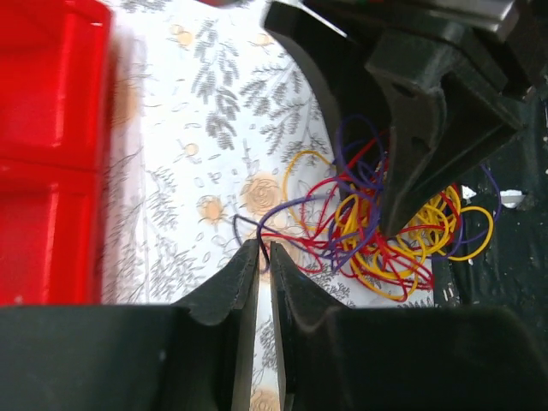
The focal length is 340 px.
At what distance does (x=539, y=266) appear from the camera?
0.724 ft

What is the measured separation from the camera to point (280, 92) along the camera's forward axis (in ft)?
0.812

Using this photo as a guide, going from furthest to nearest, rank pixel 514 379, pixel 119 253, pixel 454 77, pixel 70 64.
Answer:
pixel 119 253
pixel 70 64
pixel 454 77
pixel 514 379

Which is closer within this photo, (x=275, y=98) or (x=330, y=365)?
(x=330, y=365)

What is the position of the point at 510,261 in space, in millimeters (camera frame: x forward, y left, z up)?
(224, -164, -36)

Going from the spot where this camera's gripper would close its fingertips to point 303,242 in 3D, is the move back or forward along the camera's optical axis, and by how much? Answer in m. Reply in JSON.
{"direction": "forward", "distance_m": 0.085}

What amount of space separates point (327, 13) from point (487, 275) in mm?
202

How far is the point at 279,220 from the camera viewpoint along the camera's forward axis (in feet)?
0.781

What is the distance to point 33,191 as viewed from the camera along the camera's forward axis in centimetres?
23.9

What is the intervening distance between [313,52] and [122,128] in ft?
0.594

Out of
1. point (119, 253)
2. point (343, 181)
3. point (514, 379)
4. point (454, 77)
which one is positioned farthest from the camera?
point (119, 253)

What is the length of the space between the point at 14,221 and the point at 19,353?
0.926 ft

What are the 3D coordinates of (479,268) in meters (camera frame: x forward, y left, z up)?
(0.226, -0.144, -0.041)

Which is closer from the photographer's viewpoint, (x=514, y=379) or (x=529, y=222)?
(x=514, y=379)

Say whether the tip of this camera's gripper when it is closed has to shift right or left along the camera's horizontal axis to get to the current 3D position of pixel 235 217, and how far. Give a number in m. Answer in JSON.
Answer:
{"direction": "left", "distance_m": 0.022}

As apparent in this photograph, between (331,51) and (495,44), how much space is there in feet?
0.194

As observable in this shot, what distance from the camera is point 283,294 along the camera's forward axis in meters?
0.091

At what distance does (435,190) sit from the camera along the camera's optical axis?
171mm

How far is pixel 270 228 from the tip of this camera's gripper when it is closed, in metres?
0.089

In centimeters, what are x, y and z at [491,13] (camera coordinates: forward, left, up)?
(8.1, -5.5, 4.7)

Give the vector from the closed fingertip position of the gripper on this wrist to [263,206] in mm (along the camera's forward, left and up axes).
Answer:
(91, 1, 19)

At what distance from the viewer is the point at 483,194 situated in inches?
9.05

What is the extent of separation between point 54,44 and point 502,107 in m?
0.302

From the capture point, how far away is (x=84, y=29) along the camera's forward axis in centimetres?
22.5

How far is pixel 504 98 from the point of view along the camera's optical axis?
0.125 metres

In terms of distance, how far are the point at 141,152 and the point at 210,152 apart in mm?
53

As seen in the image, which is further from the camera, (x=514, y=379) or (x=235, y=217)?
(x=235, y=217)
